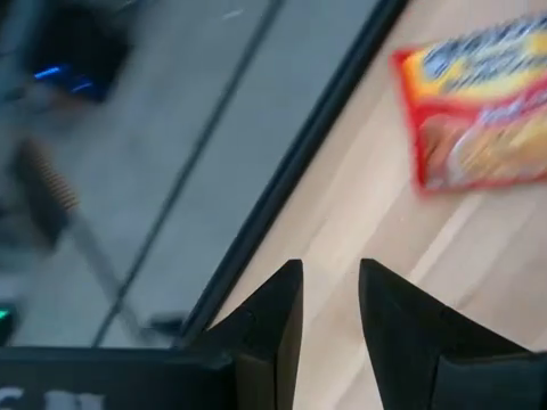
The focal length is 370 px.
From the look of it, pixel (157, 66) is 2.31 meters from the camera.
The distance separating pixel (278, 317) and pixel (434, 283) is roughly 0.25 meters.
The depth of pixel (203, 22) is 2.11 meters.
Along the optical axis, pixel (111, 16) is offset behind pixel (413, 218) by 2.22 meters.
The scene depth at pixel (11, 132) is 2.97 meters.
From the camera's viewpoint, the closer of pixel (434, 283) and pixel (278, 317) is pixel (278, 317).
Measured point to point, pixel (11, 132) and pixel (203, 22) are 1.91 meters apart.
The vector from pixel (413, 218) to pixel (111, 16) has a length of 2.82 meters.
